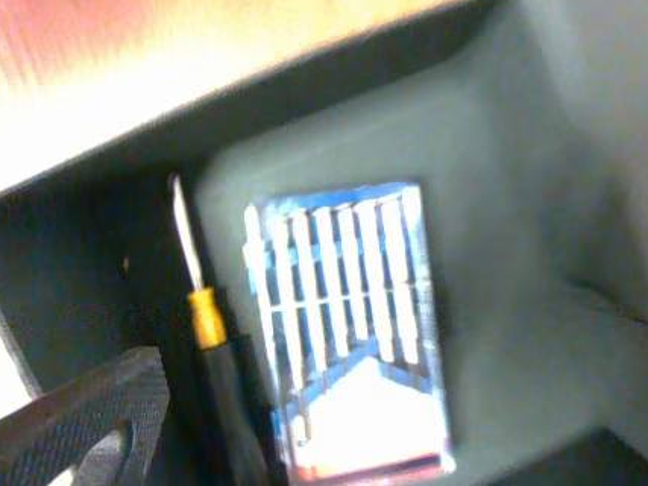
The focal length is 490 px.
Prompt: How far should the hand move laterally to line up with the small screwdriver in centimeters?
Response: left: 6.4 cm

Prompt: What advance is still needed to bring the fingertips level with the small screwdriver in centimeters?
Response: 7.9 cm

